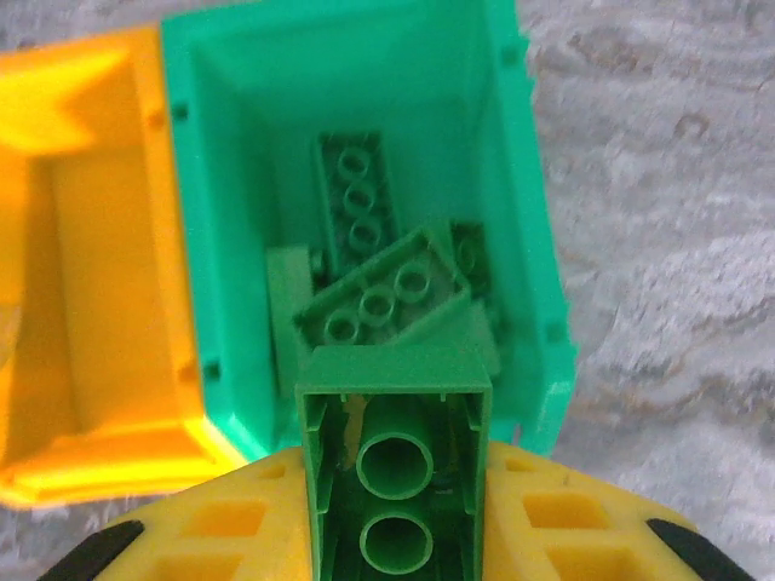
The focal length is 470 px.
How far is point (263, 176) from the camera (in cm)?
21.7
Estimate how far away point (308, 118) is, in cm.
22.7
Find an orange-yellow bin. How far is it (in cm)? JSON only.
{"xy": [103, 418], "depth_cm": 24.2}
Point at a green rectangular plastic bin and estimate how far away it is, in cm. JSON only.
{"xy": [268, 75], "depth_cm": 18.5}
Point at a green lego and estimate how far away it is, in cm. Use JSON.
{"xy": [396, 416], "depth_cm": 8.2}
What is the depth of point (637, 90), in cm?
22.0
